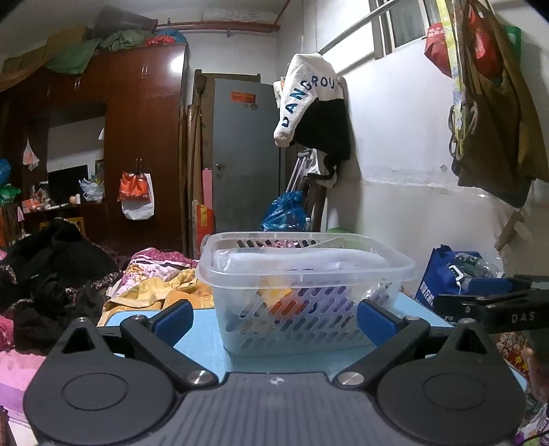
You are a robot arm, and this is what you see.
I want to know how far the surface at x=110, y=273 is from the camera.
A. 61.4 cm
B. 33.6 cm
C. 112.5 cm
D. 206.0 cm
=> C
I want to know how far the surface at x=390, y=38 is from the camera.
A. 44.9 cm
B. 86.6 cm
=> B
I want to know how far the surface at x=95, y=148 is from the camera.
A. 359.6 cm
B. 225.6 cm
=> B
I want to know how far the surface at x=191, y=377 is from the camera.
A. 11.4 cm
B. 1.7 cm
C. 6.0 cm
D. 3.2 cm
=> C
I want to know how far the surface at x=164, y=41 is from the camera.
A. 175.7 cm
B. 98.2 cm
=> A
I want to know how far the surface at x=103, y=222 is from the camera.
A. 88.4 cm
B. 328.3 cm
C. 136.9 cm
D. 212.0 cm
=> D
